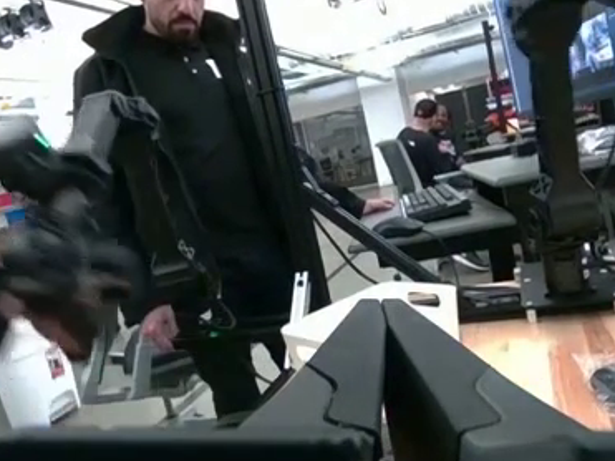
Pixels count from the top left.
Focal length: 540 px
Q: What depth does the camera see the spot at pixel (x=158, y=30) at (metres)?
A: roughly 1.33 m
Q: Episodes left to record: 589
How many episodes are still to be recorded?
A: 589 episodes
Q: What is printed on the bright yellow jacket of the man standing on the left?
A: The man standing on the left is wearing a black jacket, not a yellow one.
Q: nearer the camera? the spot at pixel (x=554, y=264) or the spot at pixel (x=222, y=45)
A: the spot at pixel (x=554, y=264)
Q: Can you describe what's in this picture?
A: Your dark gripper is in front of a white object with a slot in it near a wooden tabletop, while a bearded man in black stands on the left and other people sit at desks in a bright workspace behind.
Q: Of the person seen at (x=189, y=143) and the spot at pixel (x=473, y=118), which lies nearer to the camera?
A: the person seen at (x=189, y=143)
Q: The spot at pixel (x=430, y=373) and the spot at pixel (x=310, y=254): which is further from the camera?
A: the spot at pixel (x=310, y=254)
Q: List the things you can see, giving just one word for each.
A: People, gripper, keyboard, mouse, chair, desk, monitor, cables
